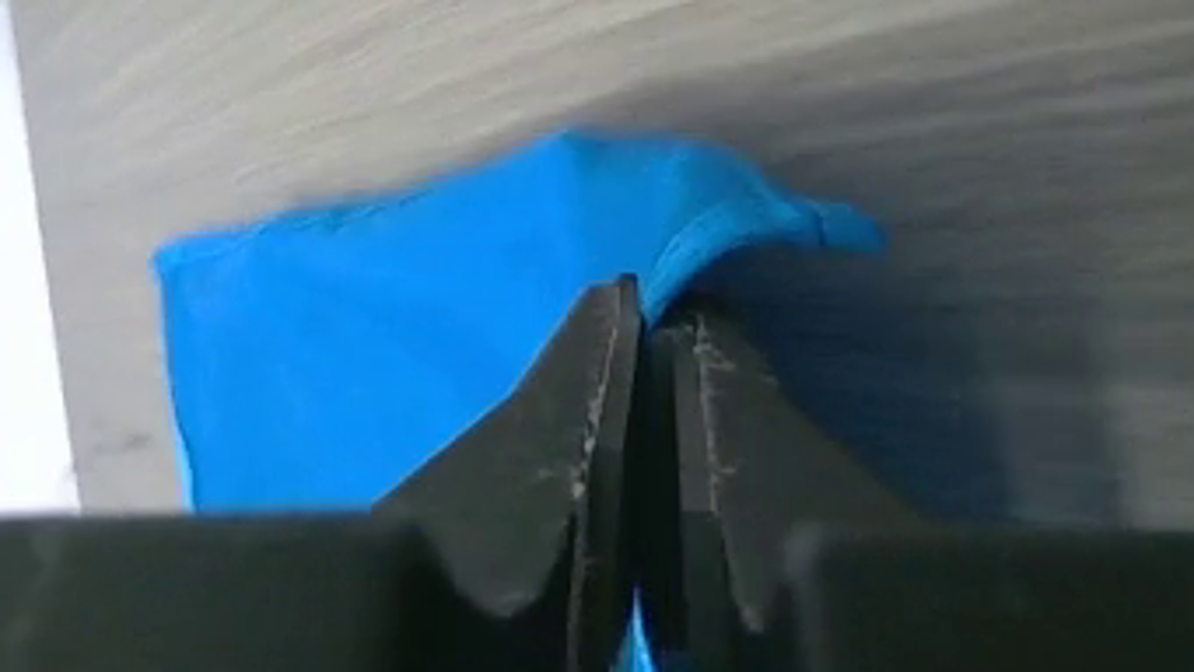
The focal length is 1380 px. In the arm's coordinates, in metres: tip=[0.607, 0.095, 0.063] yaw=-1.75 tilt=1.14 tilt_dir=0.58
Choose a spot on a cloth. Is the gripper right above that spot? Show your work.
Cloth: at (348, 334)
Going straight down, the gripper lands at: (939, 276)
Gap right in the image ≈ -0.189 m
Gap up in the image ≈ -0.051 m
Image right, in the arm's axes = (cos(yaw), sin(yaw)) = (cos(-1.75), sin(-1.75)) = (-0.178, -0.984)
Image up, in the arm's axes = (-sin(yaw), cos(yaw)) = (0.984, -0.178)
Move = gap right · image right + gap up · image up = -0.189 · (-0.178, -0.984) + (-0.051) · (0.984, -0.178) = (-0.017, 0.195) m
New position = tip + move = (0.607, 0.095) + (-0.017, 0.195) = (0.590, 0.290) m
Length of the move = √((-0.017)² + 0.195²) = 0.196 m
Lined up (within 0.02 m)? 0.196 ≥ 0.02, so no
